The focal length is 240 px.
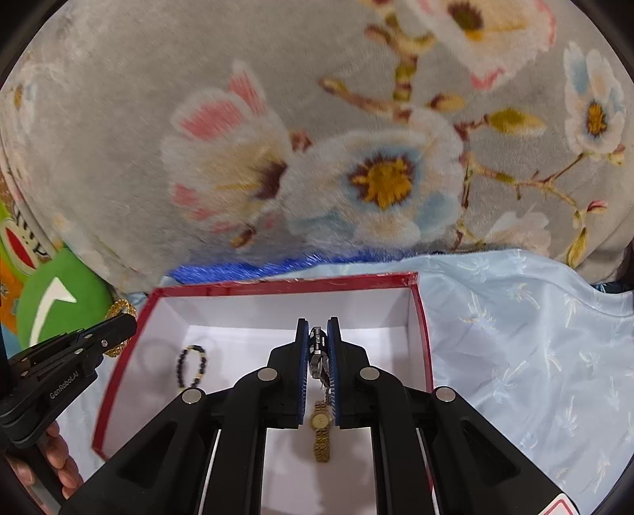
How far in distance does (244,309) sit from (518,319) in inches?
12.49

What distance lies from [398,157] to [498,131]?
11.6cm

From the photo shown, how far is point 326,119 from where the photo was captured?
0.637 feet

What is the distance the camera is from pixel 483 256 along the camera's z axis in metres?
0.288

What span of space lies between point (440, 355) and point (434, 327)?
0.106 ft

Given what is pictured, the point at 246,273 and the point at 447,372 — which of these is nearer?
the point at 447,372

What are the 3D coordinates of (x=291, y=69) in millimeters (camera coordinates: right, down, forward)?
(-23, -165, 156)

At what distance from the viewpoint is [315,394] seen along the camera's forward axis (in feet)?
0.739

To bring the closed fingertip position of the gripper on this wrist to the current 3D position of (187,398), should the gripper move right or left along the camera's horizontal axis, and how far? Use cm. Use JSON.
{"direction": "left", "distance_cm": 4.0}

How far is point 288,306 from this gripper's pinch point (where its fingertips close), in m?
0.133

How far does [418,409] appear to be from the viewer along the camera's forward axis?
2.48 inches

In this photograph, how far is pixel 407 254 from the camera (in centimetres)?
32.1

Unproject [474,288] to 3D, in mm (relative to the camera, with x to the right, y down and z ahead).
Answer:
(188, 26, 253)

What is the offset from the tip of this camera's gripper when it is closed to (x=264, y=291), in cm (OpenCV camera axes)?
(-5.6, -1.1, 11.7)

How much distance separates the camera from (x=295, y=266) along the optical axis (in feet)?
1.177

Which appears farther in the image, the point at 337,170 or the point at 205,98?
the point at 337,170

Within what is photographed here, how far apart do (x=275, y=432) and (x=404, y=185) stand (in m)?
0.296

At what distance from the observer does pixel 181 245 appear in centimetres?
34.4

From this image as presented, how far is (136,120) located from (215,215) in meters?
0.164

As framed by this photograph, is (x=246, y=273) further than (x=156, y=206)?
Yes

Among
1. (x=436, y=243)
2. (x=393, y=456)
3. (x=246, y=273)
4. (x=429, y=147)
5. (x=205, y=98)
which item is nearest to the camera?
(x=393, y=456)

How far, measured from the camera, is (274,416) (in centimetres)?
6.3

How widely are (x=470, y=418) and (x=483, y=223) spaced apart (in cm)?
29.7

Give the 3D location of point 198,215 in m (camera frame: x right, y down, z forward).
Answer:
(-0.158, -0.068, 0.292)

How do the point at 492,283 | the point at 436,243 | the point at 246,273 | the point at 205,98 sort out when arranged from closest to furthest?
the point at 205,98, the point at 492,283, the point at 436,243, the point at 246,273

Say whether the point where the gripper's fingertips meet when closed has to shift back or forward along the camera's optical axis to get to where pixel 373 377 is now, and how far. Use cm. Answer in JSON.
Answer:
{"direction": "back", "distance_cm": 5.6}

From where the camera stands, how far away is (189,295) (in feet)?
0.909
